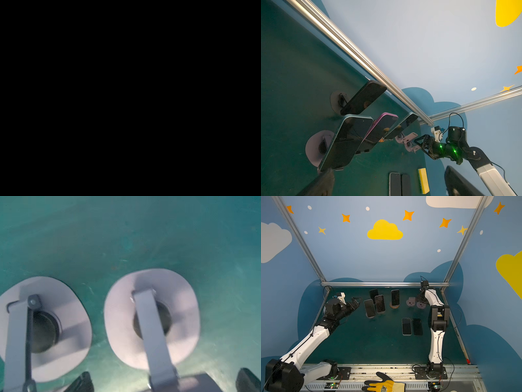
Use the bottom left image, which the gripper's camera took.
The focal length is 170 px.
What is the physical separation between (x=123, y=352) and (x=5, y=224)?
141mm

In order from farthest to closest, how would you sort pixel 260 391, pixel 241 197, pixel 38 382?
pixel 38 382, pixel 241 197, pixel 260 391

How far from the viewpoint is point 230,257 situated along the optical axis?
136 millimetres

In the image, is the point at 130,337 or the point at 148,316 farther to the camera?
the point at 130,337

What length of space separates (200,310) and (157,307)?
0.125ft

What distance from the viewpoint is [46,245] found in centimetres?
15.9

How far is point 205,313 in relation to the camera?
0.146 metres

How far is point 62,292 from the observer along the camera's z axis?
16.2 cm

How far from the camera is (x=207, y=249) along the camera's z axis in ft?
0.453

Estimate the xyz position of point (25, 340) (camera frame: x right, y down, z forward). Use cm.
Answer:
(-7.3, 3.0, 14.4)

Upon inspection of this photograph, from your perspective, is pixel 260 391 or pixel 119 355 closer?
pixel 260 391

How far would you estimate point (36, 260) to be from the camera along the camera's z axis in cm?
16.2

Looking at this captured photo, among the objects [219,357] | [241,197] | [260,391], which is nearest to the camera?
[260,391]

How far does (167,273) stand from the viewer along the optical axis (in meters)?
0.145

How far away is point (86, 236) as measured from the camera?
6.01 inches

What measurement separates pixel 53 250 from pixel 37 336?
0.069m

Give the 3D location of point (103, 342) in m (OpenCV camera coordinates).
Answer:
(-0.022, 0.040, 0.164)

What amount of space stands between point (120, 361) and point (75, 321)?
2.02 inches

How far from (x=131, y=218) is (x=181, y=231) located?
4.3 cm

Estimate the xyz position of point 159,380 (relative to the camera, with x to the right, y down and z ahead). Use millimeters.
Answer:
(19, 50, 109)

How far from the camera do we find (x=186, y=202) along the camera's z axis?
13.5cm

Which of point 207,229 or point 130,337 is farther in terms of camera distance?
point 130,337

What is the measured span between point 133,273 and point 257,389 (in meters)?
0.111
